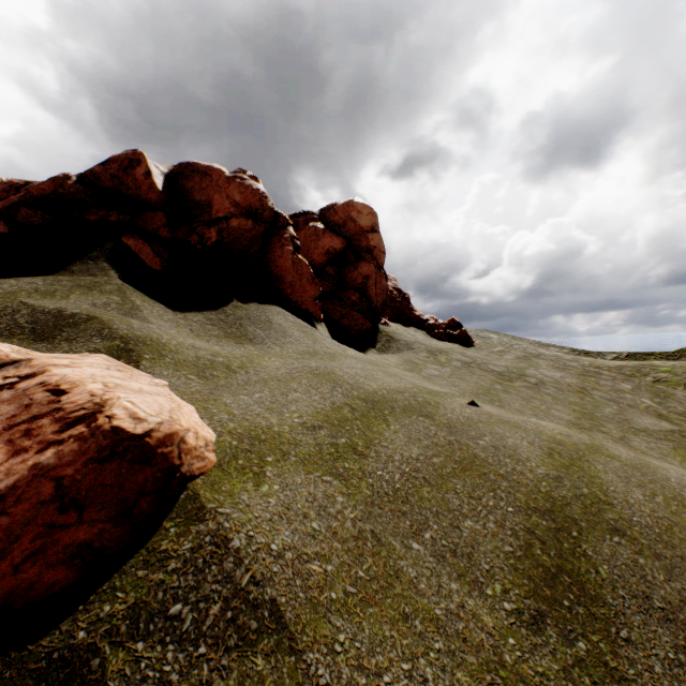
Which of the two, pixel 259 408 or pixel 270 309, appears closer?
pixel 259 408

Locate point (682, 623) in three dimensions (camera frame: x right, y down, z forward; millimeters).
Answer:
(4196, 3467, 4242)

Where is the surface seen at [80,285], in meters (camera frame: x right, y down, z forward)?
(-6.16, -1.35, 8.06)

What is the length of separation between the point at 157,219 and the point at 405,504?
1120 cm

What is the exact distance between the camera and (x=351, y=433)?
18.5 ft

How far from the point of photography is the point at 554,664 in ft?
11.2

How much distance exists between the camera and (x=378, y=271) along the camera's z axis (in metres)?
23.0

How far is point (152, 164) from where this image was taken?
12344 mm

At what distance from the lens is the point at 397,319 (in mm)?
24500

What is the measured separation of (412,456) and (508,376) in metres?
13.1

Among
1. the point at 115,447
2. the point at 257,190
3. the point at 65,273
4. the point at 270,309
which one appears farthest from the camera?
the point at 257,190

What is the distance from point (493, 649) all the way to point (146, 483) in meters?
3.68

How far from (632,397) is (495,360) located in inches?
260

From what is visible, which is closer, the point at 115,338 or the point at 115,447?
the point at 115,447

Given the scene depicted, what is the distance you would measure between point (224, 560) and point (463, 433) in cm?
504

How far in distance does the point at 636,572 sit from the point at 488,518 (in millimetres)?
2102

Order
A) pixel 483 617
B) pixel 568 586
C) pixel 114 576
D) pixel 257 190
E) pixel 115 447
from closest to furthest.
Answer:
pixel 114 576, pixel 115 447, pixel 483 617, pixel 568 586, pixel 257 190

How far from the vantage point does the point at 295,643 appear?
260 cm

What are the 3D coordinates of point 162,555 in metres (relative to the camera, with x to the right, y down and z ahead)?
(-1.49, 1.75, 2.83)

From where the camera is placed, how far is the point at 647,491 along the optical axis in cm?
651

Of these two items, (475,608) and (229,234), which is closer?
(475,608)

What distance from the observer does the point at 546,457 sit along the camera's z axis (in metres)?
6.83

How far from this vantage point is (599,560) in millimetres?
4730
